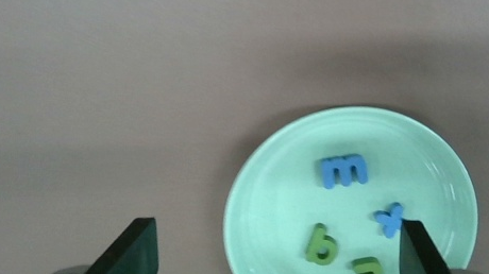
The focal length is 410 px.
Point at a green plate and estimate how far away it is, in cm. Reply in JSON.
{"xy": [277, 200], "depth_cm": 33.9}
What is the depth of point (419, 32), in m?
0.327
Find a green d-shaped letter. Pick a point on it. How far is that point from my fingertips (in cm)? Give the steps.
Where the fingertips would meet: at (278, 243), depth ≈ 16.4 cm
Green d-shaped letter: at (323, 247), depth ≈ 34.8 cm
Forward = object depth − fingertip depth = 34.8 − 16.4 = 18.4 cm
Right of the fingertips ≈ 2.7 cm
Down from the fingertips ≈ 7.4 cm
Total distance = √(forward² + right² + down²) = √(18.4² + 2.7² + 7.4²) = 20.0 cm
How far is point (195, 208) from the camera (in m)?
0.340
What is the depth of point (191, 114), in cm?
32.7
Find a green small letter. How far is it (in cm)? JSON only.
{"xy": [368, 269], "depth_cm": 34.5}
